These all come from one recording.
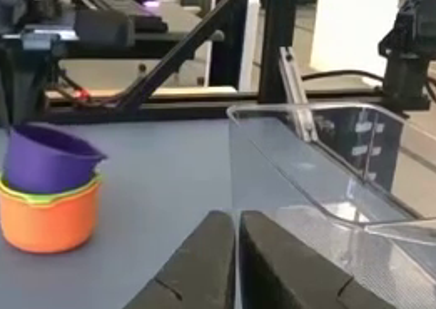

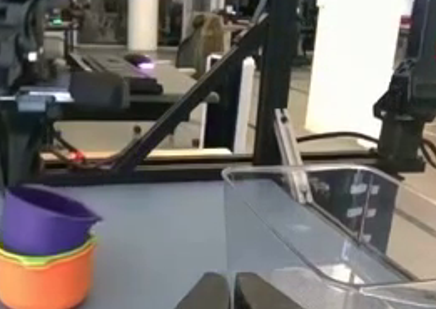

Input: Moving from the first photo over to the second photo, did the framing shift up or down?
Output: up
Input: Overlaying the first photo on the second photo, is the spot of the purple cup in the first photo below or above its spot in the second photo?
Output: above
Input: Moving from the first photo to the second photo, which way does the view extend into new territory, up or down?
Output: up
